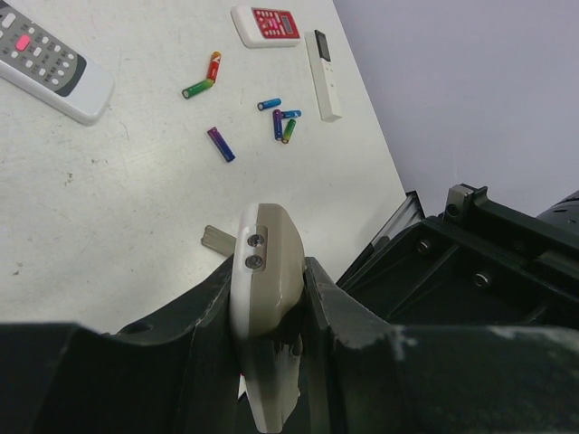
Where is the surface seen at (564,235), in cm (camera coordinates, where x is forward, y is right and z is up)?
(13.7, 10.8, -0.6)

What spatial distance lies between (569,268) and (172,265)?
304 mm

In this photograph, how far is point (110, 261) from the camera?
11.82 inches

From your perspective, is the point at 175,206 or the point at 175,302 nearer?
the point at 175,302

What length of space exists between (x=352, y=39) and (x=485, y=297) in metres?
0.737

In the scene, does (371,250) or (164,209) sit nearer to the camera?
(164,209)

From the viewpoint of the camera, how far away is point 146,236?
328mm

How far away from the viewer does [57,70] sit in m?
0.281

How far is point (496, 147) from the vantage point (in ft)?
2.245

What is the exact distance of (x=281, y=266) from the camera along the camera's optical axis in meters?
0.102

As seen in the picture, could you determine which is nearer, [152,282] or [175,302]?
[175,302]

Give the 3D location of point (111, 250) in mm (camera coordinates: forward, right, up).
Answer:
(303, -150, -25)

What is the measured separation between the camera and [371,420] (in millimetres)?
37

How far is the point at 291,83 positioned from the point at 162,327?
0.529m

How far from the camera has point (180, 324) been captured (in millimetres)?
78

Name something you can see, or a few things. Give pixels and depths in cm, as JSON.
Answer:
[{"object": "counter", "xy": [109, 200], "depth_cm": 30.9}]

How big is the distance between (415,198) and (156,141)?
2.082ft

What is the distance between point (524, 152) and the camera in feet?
2.171
